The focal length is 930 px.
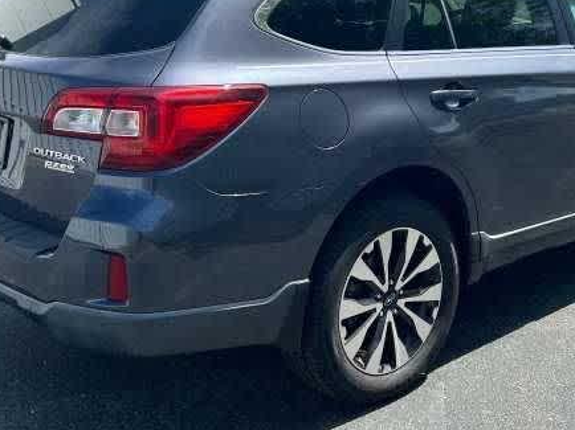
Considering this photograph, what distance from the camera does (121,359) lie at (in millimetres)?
3984

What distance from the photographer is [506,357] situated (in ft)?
13.0

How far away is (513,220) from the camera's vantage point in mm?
3895

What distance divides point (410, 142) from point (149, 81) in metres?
1.00

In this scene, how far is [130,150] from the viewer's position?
9.28 ft

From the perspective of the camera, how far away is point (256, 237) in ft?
9.76

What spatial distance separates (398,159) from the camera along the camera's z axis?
10.7 feet

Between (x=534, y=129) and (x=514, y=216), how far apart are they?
14.9 inches

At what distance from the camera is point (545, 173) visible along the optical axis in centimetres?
395

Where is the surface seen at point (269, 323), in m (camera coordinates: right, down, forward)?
(-0.06, 0.36, 3.11)

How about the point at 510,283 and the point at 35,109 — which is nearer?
the point at 35,109

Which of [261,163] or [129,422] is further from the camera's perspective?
[129,422]

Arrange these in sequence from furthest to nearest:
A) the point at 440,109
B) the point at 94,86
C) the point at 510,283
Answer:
the point at 510,283, the point at 440,109, the point at 94,86

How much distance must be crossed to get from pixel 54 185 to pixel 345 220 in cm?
97

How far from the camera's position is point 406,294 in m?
3.51

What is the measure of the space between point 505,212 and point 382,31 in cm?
99

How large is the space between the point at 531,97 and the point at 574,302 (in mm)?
1253

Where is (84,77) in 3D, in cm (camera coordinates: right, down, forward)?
(-64, -43, 293)

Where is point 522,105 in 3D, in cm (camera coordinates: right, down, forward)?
(97, -45, 376)

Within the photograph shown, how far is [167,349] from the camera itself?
117 inches

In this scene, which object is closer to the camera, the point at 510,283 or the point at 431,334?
the point at 431,334

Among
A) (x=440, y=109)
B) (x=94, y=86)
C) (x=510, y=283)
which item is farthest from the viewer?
(x=510, y=283)

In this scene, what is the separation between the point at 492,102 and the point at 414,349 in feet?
3.35
